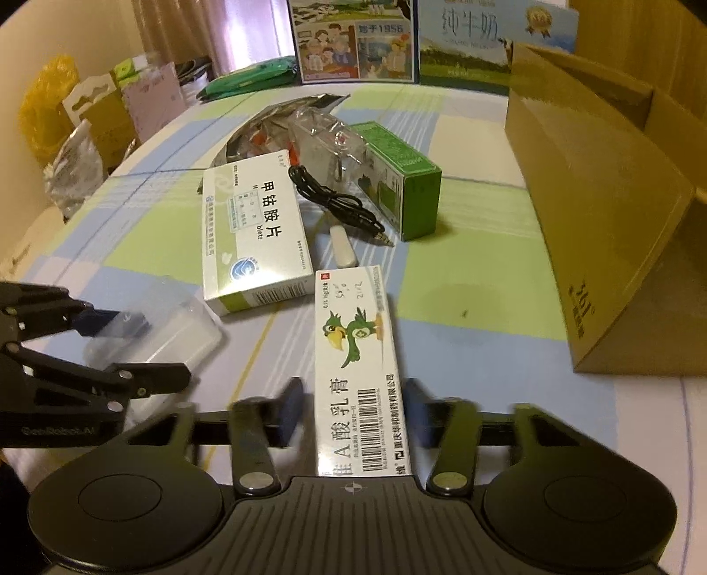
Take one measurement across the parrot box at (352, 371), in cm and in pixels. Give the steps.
Physical size ≈ 3.5 cm
Edges: (314, 373), (397, 370)
Size in the image = √((397 − 314)² + (373 − 370)²) = 83 px
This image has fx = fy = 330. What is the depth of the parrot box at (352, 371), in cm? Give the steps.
Depth = focal length × physical size ÷ size in the image = 330 × 3.5 ÷ 83 = 13.9 cm
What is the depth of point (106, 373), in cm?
11.8
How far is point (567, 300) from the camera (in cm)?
18.2
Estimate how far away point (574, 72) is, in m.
0.248
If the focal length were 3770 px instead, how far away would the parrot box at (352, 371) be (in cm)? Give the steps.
Depth = focal length × physical size ÷ size in the image = 3770 × 3.5 ÷ 83 = 159.0 cm
